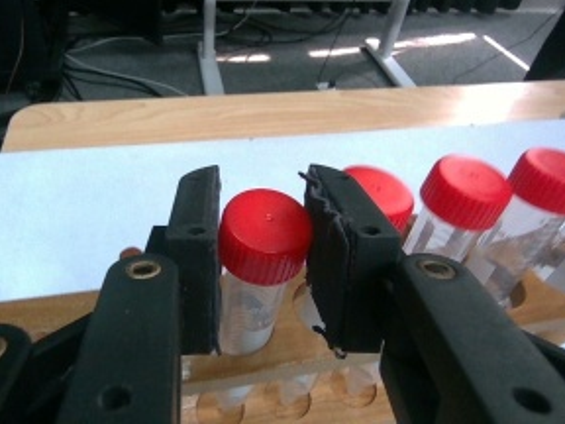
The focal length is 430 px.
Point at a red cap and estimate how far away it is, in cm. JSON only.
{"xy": [265, 234], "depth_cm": 8.5}
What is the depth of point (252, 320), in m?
0.10
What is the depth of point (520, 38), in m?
2.02
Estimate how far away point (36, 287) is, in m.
0.23
